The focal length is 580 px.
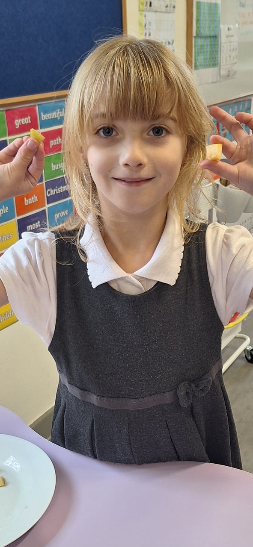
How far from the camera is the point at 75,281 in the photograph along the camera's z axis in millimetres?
981

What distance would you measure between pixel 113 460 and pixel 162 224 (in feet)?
1.36

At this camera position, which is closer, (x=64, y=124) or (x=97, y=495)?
(x=97, y=495)

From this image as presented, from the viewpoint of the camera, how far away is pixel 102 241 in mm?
985

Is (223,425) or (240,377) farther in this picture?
(240,377)

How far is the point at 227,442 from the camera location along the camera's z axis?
111 cm

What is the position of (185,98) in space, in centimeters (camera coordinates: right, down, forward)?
(9, -27, 90)

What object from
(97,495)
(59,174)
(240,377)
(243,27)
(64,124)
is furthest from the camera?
(243,27)

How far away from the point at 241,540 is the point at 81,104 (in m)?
0.65

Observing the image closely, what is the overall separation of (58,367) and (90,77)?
49 centimetres

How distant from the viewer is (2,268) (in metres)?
0.96

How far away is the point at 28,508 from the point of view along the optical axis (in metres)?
0.78

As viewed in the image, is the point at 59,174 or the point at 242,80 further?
the point at 242,80

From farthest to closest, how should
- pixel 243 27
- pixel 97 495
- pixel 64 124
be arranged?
pixel 243 27 > pixel 64 124 > pixel 97 495

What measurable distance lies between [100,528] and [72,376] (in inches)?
11.9

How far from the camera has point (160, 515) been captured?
77cm

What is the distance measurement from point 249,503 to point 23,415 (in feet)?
3.93

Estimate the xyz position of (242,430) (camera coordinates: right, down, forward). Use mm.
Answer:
(422, 573, 2105)

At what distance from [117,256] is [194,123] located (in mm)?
253

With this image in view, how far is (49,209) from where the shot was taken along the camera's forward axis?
1.77 m

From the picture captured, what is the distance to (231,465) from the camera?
117 cm

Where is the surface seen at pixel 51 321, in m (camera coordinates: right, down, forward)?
(-0.13, 0.08, 0.99)

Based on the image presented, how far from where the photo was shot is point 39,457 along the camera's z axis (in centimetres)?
87
